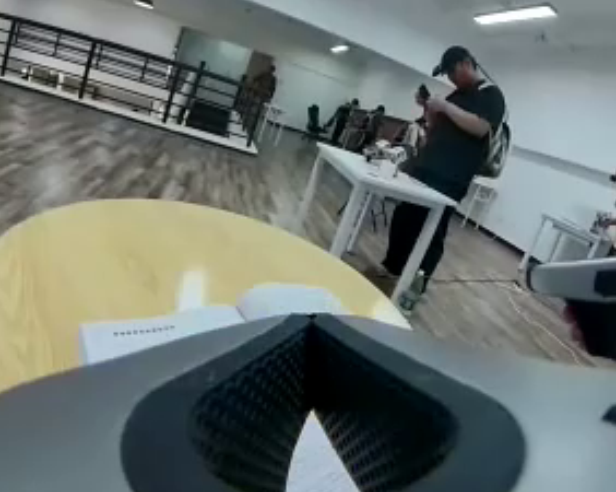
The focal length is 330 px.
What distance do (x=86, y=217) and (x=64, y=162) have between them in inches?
90.20

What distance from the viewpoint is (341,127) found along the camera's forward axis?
5.238 m

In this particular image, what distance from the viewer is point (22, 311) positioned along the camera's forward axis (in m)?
0.275

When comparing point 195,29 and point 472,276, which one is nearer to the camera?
point 472,276

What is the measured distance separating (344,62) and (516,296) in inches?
174.08

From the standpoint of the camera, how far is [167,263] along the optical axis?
1.496 feet

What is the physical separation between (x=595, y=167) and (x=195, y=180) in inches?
188.20

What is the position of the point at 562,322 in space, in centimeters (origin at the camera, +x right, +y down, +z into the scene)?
(224.3, 79.5, 261.1)

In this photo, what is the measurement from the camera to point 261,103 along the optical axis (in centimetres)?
450.9

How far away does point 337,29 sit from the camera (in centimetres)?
411.6

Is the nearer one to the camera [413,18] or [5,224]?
[5,224]

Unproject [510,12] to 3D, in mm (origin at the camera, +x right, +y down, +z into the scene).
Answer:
(2401, -2564, 2821)

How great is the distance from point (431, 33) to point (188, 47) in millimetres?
4071

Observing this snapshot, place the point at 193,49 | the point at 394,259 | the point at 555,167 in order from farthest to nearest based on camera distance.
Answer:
the point at 193,49
the point at 555,167
the point at 394,259

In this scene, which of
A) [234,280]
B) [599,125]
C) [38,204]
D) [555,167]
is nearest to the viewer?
[234,280]

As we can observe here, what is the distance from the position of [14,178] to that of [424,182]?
102.17 inches

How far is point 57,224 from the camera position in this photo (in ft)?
1.369

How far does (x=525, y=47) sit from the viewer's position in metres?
4.155

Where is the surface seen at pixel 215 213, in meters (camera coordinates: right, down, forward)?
(-0.190, -0.063, 0.663)

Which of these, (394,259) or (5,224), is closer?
(5,224)

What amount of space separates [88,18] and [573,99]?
778.5cm

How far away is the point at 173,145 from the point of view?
140.68 inches

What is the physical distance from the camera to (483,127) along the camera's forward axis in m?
1.643
